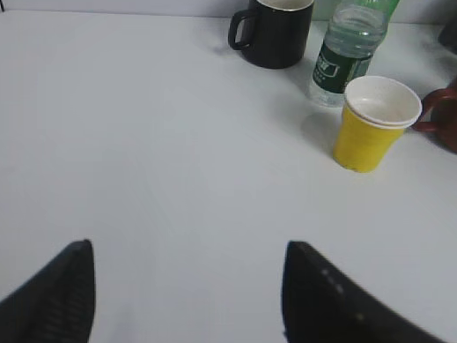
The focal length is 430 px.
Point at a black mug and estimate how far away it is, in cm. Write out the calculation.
Location: (276, 18)
Endpoints: (234, 15), (308, 30)
Apparent span = sqrt((308 - 234)^2 + (30 - 15)^2) = 76 px
Actual span ≈ 10.0 cm
Distance = focal length * actual span / apparent span = 430 * 10.0 / 76 = 56.6 cm
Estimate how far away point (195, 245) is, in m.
0.398
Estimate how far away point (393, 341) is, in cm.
7.3
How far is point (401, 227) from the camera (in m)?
0.420
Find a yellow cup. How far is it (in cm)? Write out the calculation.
Location: (382, 107)
Endpoints: (369, 171), (387, 78)
Apparent span = sqrt((387 - 369)^2 + (171 - 78)^2) = 95 px
Actual span ≈ 9.7 cm
Distance = focal length * actual span / apparent span = 430 * 9.7 / 95 = 43.9 cm
